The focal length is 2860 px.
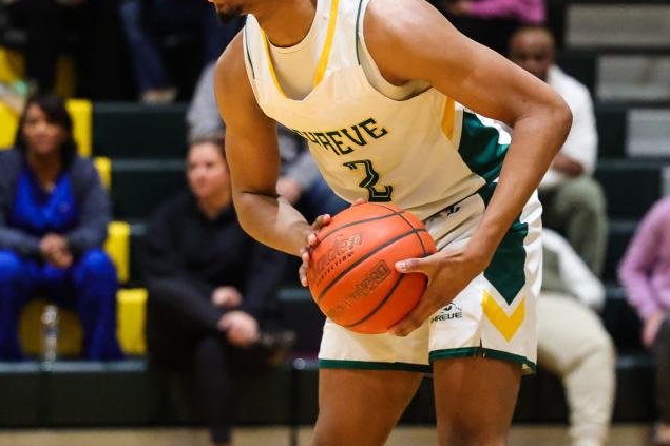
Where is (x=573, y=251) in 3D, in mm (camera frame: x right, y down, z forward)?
(972, 116, 11672)

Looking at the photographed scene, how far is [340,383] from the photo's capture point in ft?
19.0

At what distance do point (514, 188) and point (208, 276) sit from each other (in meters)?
5.57

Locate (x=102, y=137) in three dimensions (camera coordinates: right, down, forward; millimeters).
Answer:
(-1015, -374, 12517)

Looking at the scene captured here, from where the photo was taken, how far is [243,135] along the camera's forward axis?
608cm

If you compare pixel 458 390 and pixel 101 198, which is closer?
pixel 458 390

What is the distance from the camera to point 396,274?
17.3 ft

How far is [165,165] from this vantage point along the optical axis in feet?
40.1

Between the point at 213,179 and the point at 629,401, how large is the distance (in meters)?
1.82

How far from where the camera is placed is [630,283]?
449 inches

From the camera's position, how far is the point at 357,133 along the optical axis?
18.6 ft

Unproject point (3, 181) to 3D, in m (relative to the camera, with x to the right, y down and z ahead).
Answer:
(-1.28, -0.16, 11.04)

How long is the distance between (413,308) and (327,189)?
238 inches

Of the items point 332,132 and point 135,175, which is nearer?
point 332,132

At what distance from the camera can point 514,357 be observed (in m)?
5.66

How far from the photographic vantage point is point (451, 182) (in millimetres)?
5828

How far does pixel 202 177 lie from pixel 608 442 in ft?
6.14

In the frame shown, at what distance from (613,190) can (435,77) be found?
7.32m

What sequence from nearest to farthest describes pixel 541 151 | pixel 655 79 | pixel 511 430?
pixel 541 151 → pixel 511 430 → pixel 655 79

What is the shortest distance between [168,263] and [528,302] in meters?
5.13

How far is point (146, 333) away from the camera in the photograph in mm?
10795

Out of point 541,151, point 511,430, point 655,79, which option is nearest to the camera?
point 541,151

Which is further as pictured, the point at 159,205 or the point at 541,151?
the point at 159,205
